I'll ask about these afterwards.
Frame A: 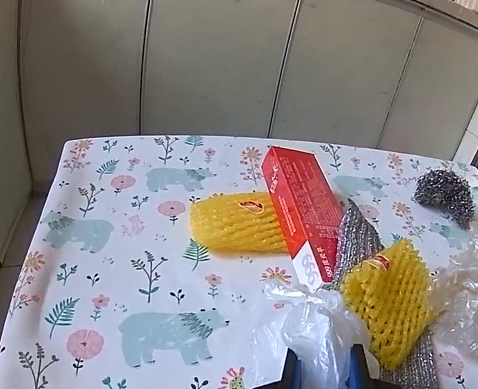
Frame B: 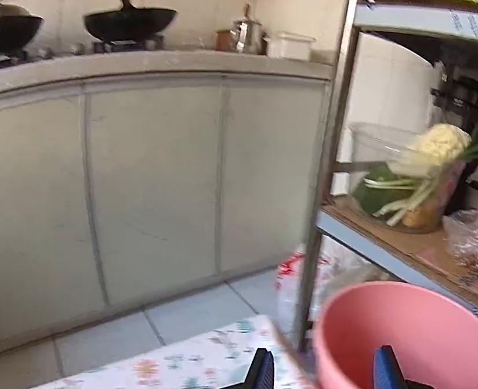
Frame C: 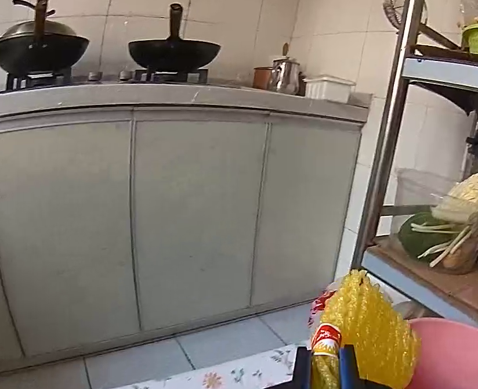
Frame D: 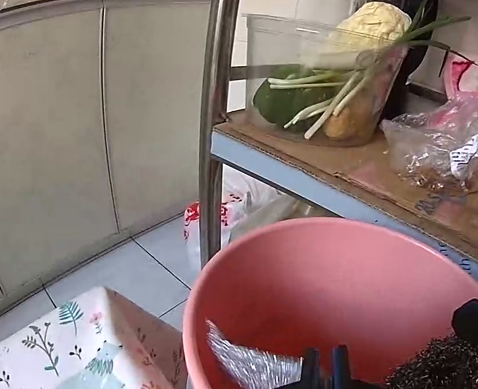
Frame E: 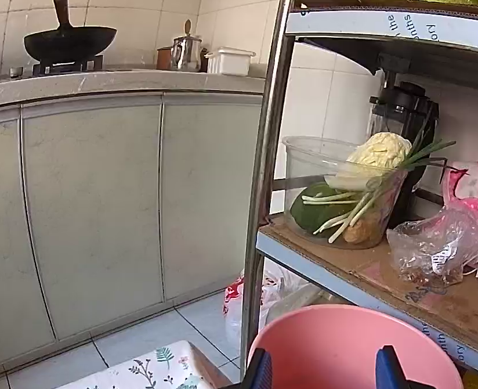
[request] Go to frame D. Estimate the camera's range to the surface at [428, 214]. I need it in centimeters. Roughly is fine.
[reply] 31 cm
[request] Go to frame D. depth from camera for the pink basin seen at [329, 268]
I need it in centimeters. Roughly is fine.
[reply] 30 cm
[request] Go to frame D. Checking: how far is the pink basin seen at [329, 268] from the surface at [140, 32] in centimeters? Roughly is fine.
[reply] 79 cm
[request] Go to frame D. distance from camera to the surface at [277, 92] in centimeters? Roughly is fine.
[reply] 43 cm
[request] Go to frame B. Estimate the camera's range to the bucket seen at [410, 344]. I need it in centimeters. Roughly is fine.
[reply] 42 cm
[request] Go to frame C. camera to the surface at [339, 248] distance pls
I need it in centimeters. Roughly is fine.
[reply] 133 cm
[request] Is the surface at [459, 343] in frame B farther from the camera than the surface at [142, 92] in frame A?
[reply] nope
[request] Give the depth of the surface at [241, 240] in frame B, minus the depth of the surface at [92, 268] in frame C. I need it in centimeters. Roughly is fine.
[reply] 31 cm
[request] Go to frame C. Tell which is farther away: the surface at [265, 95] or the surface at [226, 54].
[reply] the surface at [226, 54]
